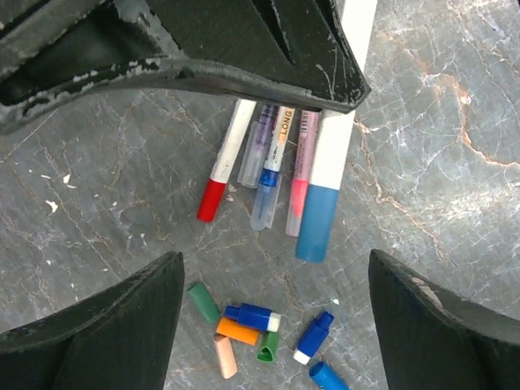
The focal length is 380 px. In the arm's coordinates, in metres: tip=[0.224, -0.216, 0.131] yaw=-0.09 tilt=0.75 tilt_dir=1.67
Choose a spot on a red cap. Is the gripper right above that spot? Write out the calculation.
Red cap: pixel (215, 188)
Where the gripper would land: (305, 214)
Gap right in the image: about -0.062 m
Gap up in the image: about 0.019 m
Image right, in the arm's axes = (cos(yaw), sin(yaw)) = (cos(-0.09), sin(-0.09)) = (0.996, -0.090)
Image up, in the arm's axes = (-sin(yaw), cos(yaw)) = (0.090, 0.996)
Move = gap right * image right + gap up * image up = -0.062 * (0.996, -0.090) + 0.019 * (0.090, 0.996) = (-0.060, 0.025) m
New position = tip + move = (0.224, -0.216) + (-0.060, 0.025) = (0.164, -0.191) m
Length of the move = sqrt((-0.060)^2 + 0.025^2) = 0.065 m
Lined up (within 0.02 m)? 0.065 >= 0.02, so no
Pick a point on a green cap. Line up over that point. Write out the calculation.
Green cap: pixel (200, 295)
Where the gripper would land: (305, 214)
Gap right in the image: about -0.076 m
Gap up in the image: about -0.060 m
Image right, in the arm's axes = (cos(yaw), sin(yaw)) = (cos(-0.09), sin(-0.09)) = (0.996, -0.090)
Image up, in the arm's axes = (-sin(yaw), cos(yaw)) = (0.090, 0.996)
Move = gap right * image right + gap up * image up = -0.076 * (0.996, -0.090) + (-0.060) * (0.090, 0.996) = (-0.081, -0.053) m
New position = tip + move = (0.224, -0.216) + (-0.081, -0.053) = (0.143, -0.269) m
Length of the move = sqrt((-0.081)^2 + (-0.053)^2) = 0.097 m
Lined up to begin with (within 0.02 m)? 0.097 >= 0.02, so no
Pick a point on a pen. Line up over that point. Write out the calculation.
Pen: pixel (241, 116)
Where the gripper would land: (305, 214)
Gap right in the image: about -0.041 m
Gap up in the image: about 0.067 m
Image right, in the arm's axes = (cos(yaw), sin(yaw)) = (cos(-0.09), sin(-0.09)) = (0.996, -0.090)
Image up, in the arm's axes = (-sin(yaw), cos(yaw)) = (0.090, 0.996)
Move = gap right * image right + gap up * image up = -0.041 * (0.996, -0.090) + 0.067 * (0.090, 0.996) = (-0.035, 0.070) m
New position = tip + move = (0.224, -0.216) + (-0.035, 0.070) = (0.189, -0.146) m
Length of the move = sqrt((-0.035)^2 + 0.070^2) = 0.078 m
Lined up to begin with (within 0.02 m)? 0.078 >= 0.02, so no
